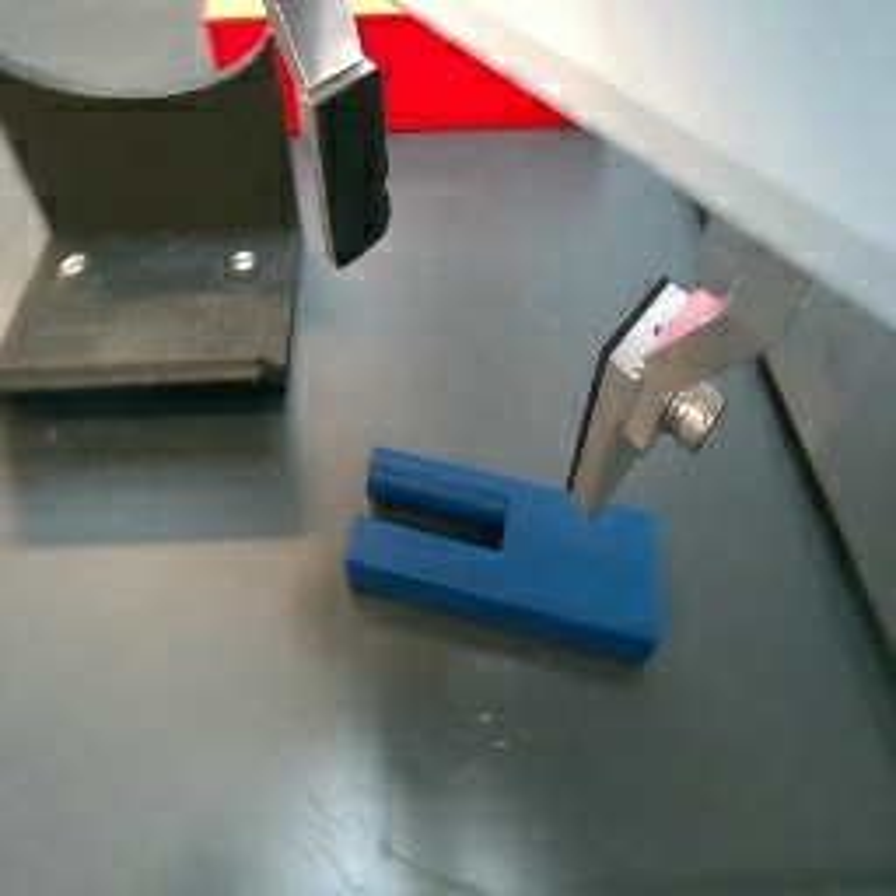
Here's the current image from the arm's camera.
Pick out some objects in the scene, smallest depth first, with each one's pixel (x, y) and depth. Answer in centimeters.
- blue plastic block: [554, 572], 17.6 cm
- black metal bracket: [169, 260], 25.2 cm
- red box: [428, 82], 30.6 cm

